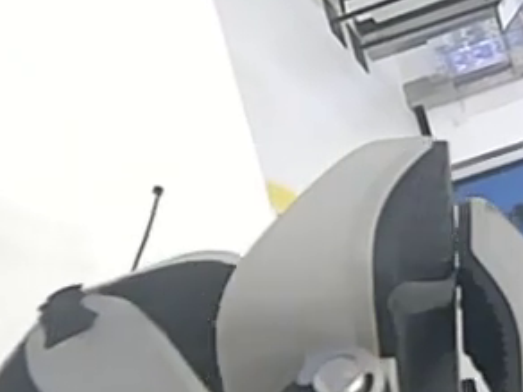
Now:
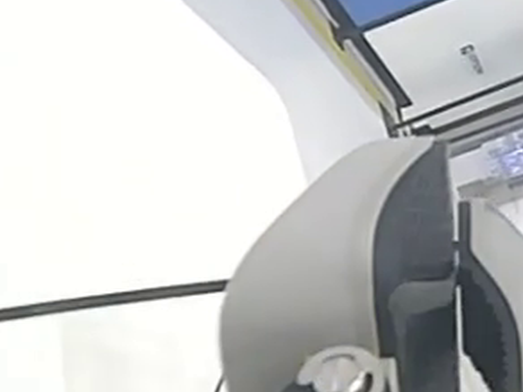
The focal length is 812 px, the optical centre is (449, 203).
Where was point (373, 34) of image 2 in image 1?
out of view
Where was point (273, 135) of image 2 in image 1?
[191, 20]
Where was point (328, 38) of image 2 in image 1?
out of view
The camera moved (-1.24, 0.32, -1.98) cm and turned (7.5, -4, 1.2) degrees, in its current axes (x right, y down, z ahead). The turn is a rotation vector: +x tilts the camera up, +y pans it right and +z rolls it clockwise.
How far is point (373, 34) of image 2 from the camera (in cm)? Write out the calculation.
Match in image 1: out of view, so can't triangulate
Estimated depth ≈ 368.5 cm
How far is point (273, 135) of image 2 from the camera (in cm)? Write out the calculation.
Match in image 1: (191, 20)
Lens distortion: small
Corrected for the turn = (191, 20) rotated by (-7.5, 4, -1.2) degrees = (254, 136)
Disparity in x = 254 - 273 = -19 px
Pixels from centre = 254 - 449 = -195 px
Depth = (focal length · move right - pixels from centre · move ahead) / disparity = (812 · (-1.24) - (-195) · (-1.98)) / (-19) = (-1006.88 - 386.1) / (-19) = -1392.98 / (-19) = 73.3 cm
